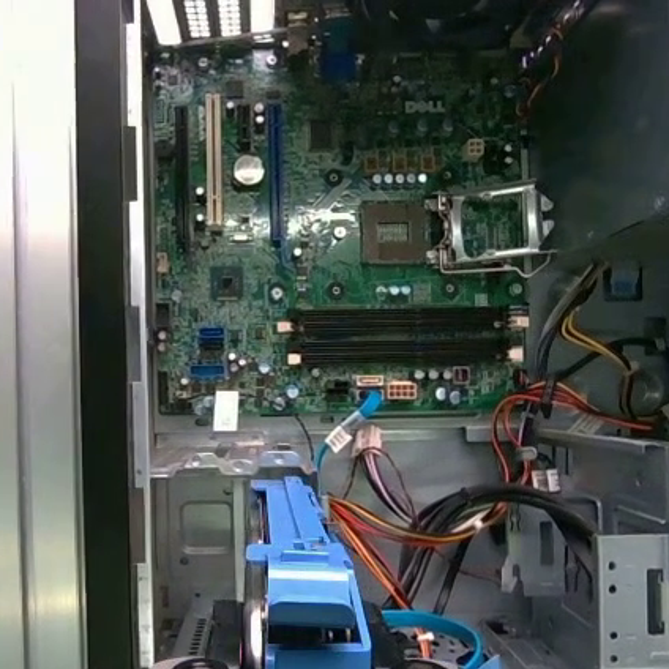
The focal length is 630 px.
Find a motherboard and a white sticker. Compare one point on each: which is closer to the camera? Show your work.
Motherboard: pixel (306, 295), depth ≈ 41.0 cm
White sticker: pixel (226, 401), depth ≈ 35.6 cm
Depths: 35.6 < 41.0
Answer: white sticker
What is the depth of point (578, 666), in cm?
35.1
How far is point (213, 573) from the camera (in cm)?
42.5
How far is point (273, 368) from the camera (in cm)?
41.0
